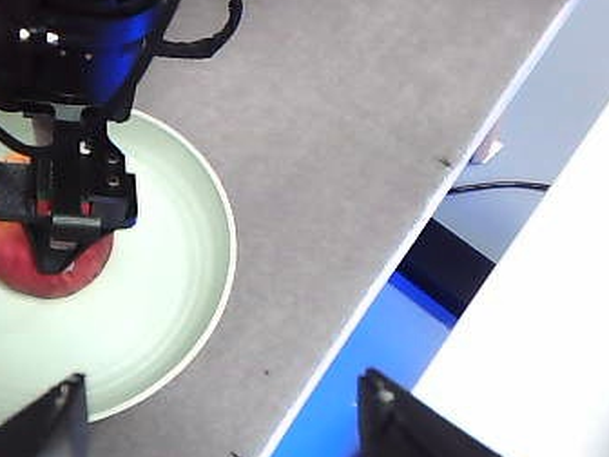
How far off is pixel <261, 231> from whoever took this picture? 47.6 cm.
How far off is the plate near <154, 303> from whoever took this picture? 44.4 cm.
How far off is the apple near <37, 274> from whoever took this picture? 39.4 cm.
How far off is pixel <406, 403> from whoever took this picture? 11.8 cm.
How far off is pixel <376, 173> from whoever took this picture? 50.1 cm.
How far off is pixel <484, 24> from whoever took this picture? 56.1 cm.
